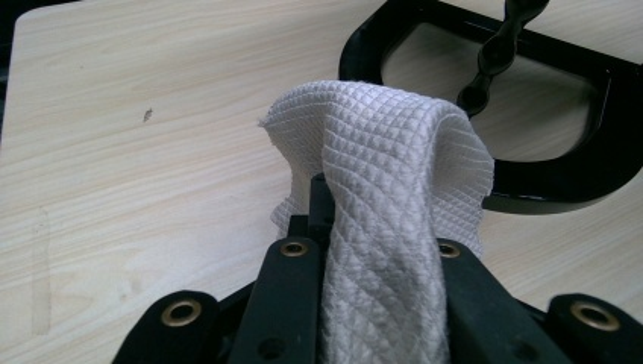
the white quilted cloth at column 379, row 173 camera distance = 7.6cm
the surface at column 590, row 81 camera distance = 31.2cm
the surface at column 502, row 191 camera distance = 22.1cm
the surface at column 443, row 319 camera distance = 6.3cm
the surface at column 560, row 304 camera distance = 6.1cm
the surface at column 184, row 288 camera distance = 20.1cm
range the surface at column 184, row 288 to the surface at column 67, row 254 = 8.3cm
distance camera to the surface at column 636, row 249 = 22.2cm
